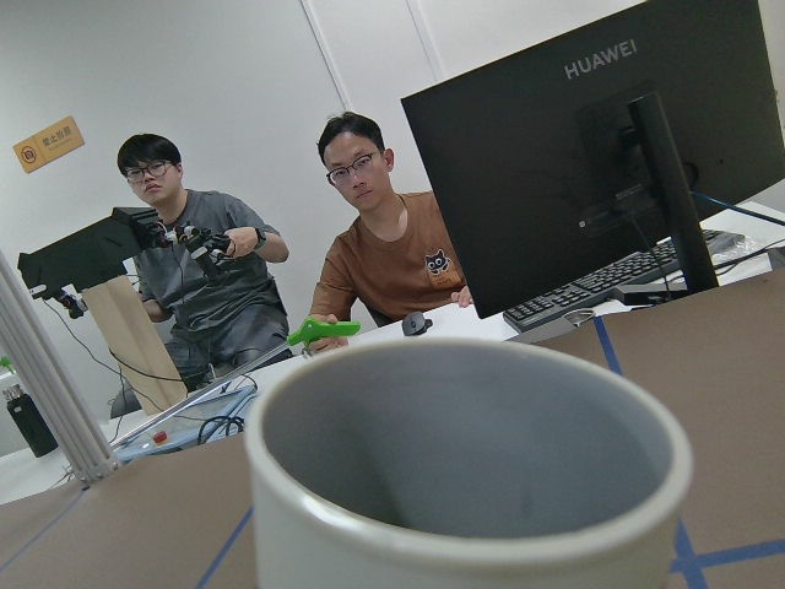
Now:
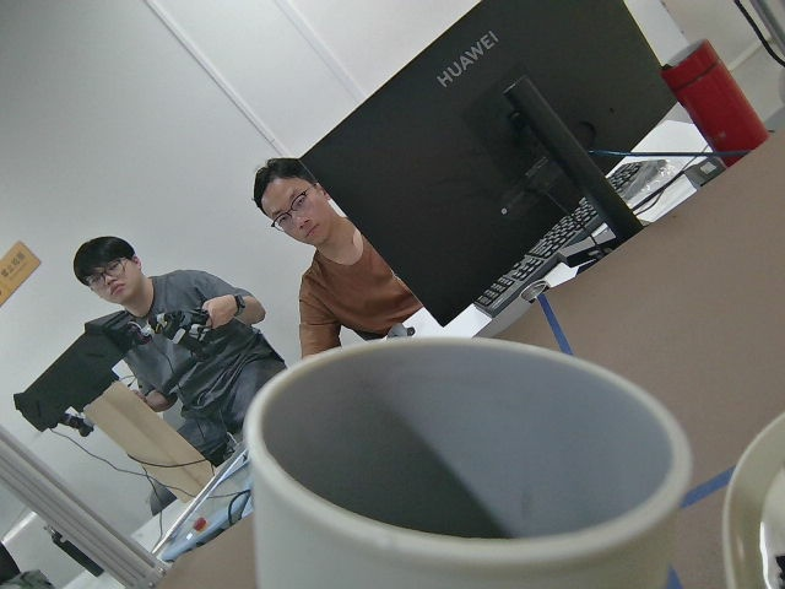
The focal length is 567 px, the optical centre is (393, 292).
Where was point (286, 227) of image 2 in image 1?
[339, 182]
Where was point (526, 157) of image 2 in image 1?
[622, 178]
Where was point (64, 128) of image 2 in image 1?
[151, 21]
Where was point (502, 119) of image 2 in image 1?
[612, 131]
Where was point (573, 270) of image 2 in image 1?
[627, 308]
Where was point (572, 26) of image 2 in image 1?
[712, 64]
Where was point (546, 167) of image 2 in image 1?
[638, 195]
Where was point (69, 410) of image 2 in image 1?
[67, 287]
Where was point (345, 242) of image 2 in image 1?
[390, 217]
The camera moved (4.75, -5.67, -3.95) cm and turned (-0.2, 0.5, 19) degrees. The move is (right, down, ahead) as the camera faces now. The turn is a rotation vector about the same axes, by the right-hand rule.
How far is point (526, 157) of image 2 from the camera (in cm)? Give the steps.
Match in image 1: (622, 178)
Lens distortion: small
Corrected for the turn = (622, 178) rotated by (0.2, -0.5, -19) degrees = (567, 109)
Disparity in y = 109 − 157 = -48 px
Pixels from centre = 109 − 292 = -183 px
Depth = (focal length × move down − pixels from centre × move ahead) / disparity = (567 × (-5.67) − (-183) × (-3.95)) / (-48) = (-3214.89 − 722.85) / (-48) = -3937.74 / (-48) = 82.0 cm
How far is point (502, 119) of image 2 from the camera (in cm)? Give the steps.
Match in image 1: (612, 131)
Lens distortion: small
Corrected for the turn = (612, 131) rotated by (0.2, -0.5, -19) degrees = (542, 68)
Disparity in y = 68 − 119 = -51 px
Pixels from centre = 68 − 292 = -224 px
Depth = (focal length × move down − pixels from centre × move ahead) / disparity = (567 × (-5.67) − (-224) × (-3.95)) / (-51) = (-3214.89 − 884.8) / (-51) = -4099.69 / (-51) = 80.4 cm
